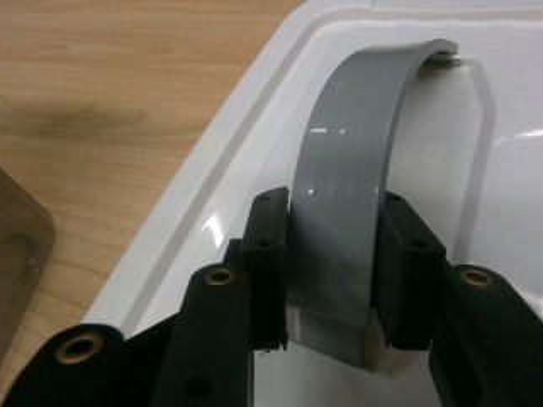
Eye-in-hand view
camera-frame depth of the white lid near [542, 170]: 13.3 cm
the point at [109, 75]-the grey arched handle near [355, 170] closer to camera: the grey arched handle near [355, 170]
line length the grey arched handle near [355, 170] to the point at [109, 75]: 23.4 cm
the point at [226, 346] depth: 5.5 cm
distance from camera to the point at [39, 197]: 20.8 cm
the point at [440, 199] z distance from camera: 13.9 cm
